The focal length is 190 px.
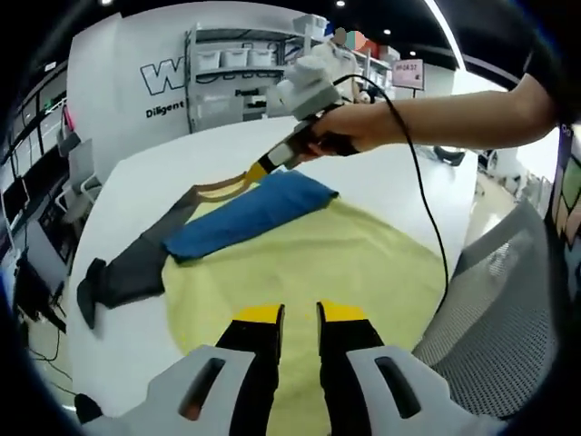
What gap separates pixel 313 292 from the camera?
8.15 inches

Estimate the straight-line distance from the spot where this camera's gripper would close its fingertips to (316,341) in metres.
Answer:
0.09

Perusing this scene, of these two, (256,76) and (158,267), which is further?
(256,76)

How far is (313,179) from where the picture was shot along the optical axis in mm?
415

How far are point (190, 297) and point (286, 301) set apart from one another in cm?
11.3

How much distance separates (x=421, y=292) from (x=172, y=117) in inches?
111.22

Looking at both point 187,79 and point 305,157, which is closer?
point 305,157

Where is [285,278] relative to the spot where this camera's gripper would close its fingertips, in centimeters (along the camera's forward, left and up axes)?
(9.8, 0.9, -2.2)

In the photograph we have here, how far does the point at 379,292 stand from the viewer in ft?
0.67

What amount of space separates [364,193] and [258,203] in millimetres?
220

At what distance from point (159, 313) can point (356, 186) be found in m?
0.43

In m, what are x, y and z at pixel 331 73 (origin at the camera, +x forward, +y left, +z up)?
(1.232, -0.300, 1.179)

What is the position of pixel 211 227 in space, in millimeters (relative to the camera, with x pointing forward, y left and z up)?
(285, 133, -16)

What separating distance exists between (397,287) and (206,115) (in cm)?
211.0

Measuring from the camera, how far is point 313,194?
36.2cm

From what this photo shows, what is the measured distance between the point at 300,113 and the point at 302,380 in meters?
0.29

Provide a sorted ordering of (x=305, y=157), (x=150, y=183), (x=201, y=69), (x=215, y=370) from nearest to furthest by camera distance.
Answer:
(x=215, y=370), (x=305, y=157), (x=150, y=183), (x=201, y=69)

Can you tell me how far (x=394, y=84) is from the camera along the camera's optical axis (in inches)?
66.27

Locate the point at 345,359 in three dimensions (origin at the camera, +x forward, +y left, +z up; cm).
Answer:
(5.5, -1.9, -5.2)

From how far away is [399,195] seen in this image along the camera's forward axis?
0.39 meters

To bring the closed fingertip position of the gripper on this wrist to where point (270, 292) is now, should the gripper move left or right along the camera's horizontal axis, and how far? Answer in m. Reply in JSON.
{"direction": "left", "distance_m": 0.026}

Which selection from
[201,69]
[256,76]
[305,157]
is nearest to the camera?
[305,157]

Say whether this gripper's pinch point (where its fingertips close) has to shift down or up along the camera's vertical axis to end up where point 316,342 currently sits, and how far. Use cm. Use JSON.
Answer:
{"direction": "down", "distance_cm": 7.3}

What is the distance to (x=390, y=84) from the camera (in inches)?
127.55

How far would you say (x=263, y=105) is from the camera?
212.9 cm

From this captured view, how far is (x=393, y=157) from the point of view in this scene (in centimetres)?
59.9

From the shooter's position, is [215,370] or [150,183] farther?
[150,183]
